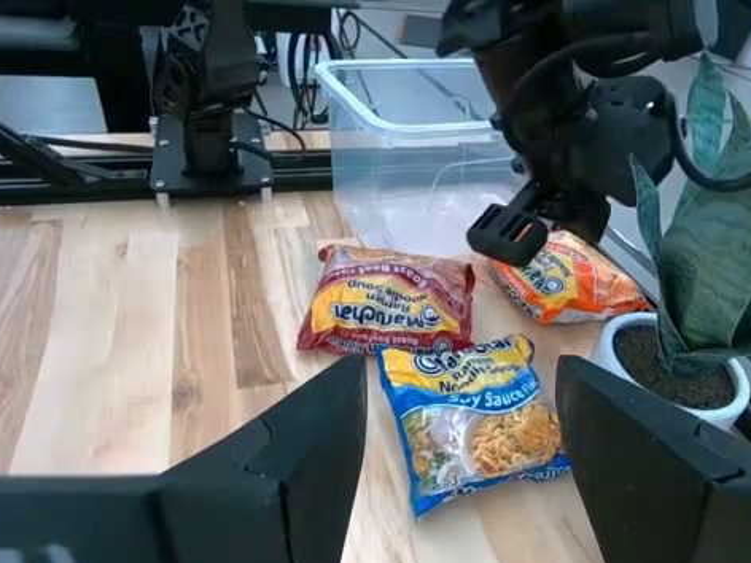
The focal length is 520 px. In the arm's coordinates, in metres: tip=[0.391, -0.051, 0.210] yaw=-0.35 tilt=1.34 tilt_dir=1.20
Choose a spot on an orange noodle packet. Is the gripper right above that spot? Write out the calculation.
Orange noodle packet: pixel (573, 279)
Where the gripper would land: below the image
Offset right in the image ~ 0.144 m
Offset up in the image ~ 0.311 m
Image right, in the arm's axes = (cos(yaw), sin(yaw)) = (cos(-0.35), sin(-0.35)) = (0.939, -0.343)
Image up, in the arm's axes = (-sin(yaw), cos(yaw)) = (0.343, 0.939)
Move = offset right * image right + offset up * image up = 0.144 * (0.939, -0.343) + 0.311 * (0.343, 0.939) = (0.242, 0.243) m
Goal = tip + move = (0.391, -0.051) + (0.242, 0.243) = (0.633, 0.192) m
Distance to move = sqrt(0.242**2 + 0.243**2) = 0.343 m
Lined up (within 0.02 m)? 0.343 >= 0.02, so no
